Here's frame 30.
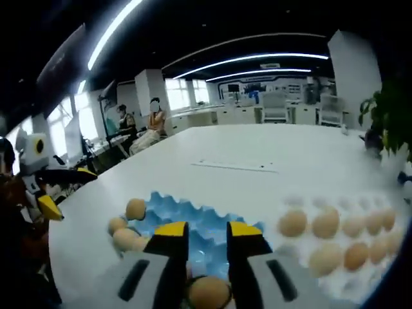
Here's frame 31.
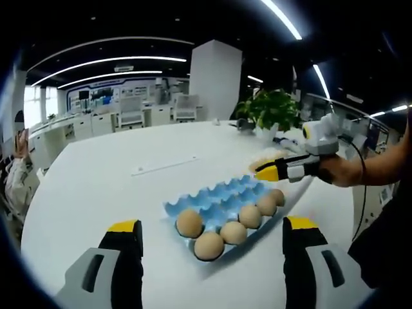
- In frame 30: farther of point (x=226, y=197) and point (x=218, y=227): point (x=226, y=197)
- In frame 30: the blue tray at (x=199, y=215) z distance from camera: 8.1 in
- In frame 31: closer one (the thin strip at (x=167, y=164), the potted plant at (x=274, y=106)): the thin strip
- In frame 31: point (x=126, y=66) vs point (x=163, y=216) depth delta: 153.3 in
